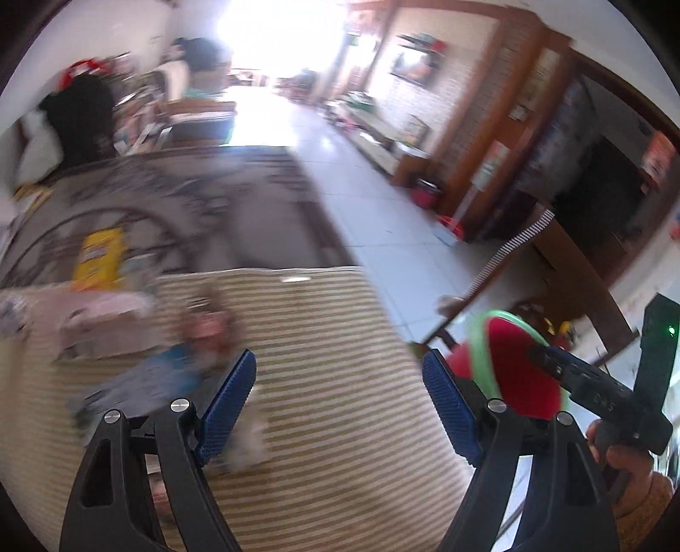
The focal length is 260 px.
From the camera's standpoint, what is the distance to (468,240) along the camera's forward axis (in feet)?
7.090

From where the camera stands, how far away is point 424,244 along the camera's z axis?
6.321 ft

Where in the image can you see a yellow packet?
[100,259]

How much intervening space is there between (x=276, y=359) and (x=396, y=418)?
0.495ft

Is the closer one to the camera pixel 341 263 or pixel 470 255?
pixel 341 263

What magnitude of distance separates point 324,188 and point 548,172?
2.300m

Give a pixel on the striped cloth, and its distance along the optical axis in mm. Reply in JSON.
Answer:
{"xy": [340, 446], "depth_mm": 229}

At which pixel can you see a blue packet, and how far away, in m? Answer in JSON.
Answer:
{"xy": [162, 374], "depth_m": 0.185}

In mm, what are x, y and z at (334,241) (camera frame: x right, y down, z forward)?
(-8, -73, 427)

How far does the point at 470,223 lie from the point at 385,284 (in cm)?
116.6

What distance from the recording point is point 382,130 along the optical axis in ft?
8.287

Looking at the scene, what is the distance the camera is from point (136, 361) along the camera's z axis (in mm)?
210

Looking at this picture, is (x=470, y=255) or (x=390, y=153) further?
(x=390, y=153)

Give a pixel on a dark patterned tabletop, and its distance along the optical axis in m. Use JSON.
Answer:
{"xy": [191, 204], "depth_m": 0.386}

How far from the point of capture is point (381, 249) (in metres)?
1.710

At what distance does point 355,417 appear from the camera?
0.254m

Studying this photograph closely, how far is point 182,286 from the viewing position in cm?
28.8

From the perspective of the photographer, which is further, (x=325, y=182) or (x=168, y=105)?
(x=325, y=182)

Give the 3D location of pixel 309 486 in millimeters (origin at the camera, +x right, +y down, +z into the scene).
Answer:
(-28, 191, 194)

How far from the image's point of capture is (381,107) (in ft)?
9.357

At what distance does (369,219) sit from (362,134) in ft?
4.830
